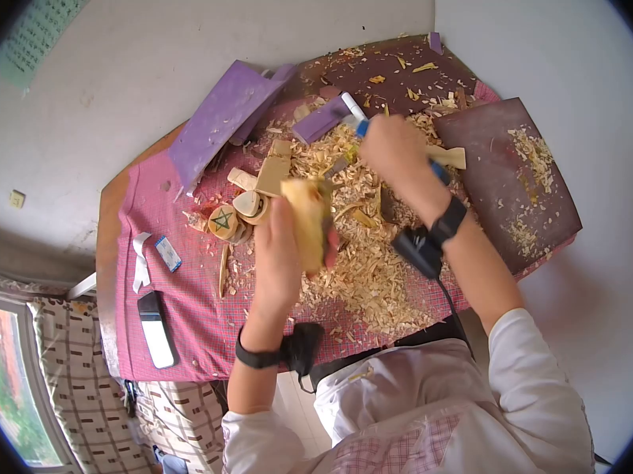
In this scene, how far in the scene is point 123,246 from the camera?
0.455 meters

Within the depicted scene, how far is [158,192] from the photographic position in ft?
1.533

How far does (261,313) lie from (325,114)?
1.060 feet

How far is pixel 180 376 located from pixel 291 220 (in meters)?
0.378

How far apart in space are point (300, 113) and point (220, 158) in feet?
0.559

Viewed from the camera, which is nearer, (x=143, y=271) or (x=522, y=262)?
(x=522, y=262)

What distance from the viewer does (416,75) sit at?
37.4cm

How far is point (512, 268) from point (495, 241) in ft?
0.166

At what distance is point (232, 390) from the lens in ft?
0.844

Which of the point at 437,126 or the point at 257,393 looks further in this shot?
the point at 437,126

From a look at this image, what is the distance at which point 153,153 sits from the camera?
51.7 centimetres

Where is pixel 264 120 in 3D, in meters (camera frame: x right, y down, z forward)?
(-0.103, -0.227, 0.431)

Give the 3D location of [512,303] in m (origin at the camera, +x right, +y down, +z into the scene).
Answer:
(0.241, 0.083, 0.220)

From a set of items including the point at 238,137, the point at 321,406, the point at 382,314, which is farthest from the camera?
the point at 321,406

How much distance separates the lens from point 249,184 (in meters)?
0.387

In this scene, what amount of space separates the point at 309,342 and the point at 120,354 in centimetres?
51.2

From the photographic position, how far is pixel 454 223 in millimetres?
234

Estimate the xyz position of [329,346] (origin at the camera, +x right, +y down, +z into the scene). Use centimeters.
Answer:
(1.8, 15.0, 30.8)

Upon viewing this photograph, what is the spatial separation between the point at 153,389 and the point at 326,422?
0.854 m

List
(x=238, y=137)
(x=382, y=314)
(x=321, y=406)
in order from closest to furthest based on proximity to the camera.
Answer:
(x=382, y=314) → (x=238, y=137) → (x=321, y=406)

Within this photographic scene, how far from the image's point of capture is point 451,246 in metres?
0.239

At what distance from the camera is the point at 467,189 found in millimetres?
309
